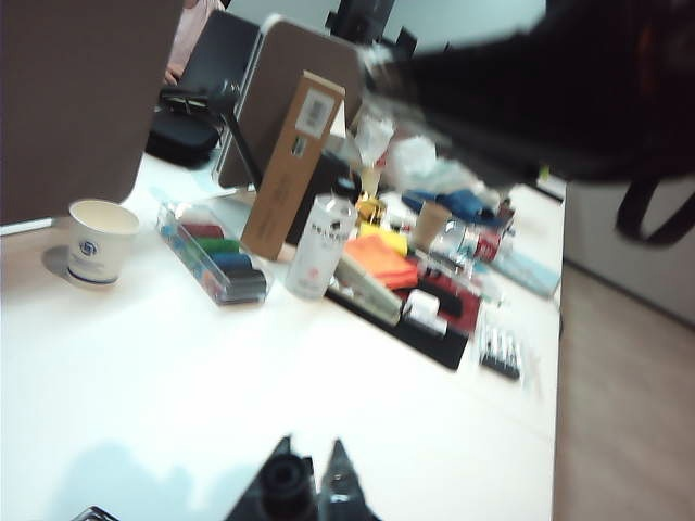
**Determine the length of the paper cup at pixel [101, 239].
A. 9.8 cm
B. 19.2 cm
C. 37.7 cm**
A.

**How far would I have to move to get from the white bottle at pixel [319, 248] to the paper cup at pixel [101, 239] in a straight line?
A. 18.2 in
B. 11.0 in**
B.

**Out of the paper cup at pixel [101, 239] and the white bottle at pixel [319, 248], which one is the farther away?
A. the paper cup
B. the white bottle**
B.

